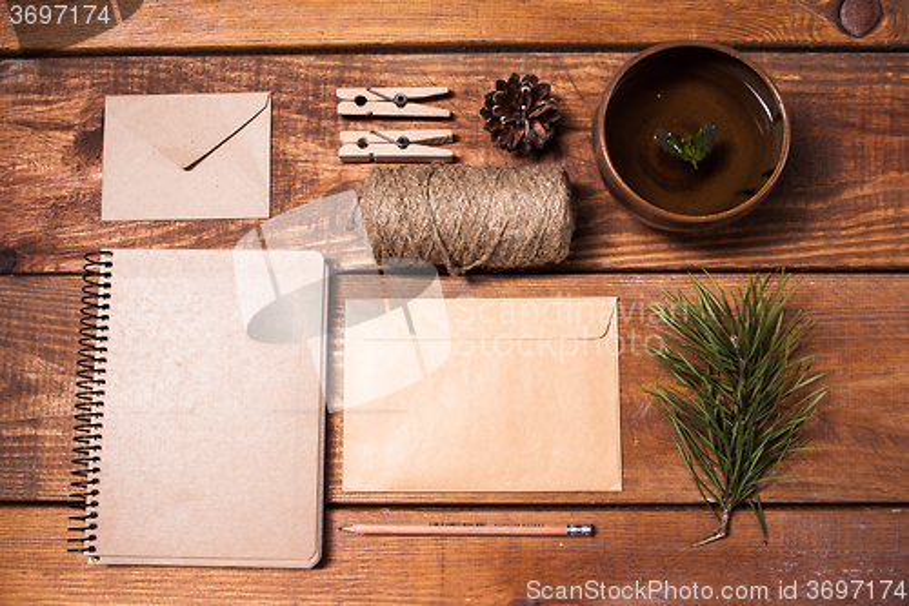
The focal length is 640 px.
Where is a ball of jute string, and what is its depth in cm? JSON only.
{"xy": [469, 215], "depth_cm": 39.9}
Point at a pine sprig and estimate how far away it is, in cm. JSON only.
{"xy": [733, 390], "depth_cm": 40.9}
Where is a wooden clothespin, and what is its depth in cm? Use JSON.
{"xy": [395, 146], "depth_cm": 43.3}
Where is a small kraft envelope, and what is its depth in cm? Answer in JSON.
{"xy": [482, 395], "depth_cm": 42.2}
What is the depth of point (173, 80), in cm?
44.8
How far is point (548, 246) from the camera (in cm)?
40.3
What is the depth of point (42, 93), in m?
0.450
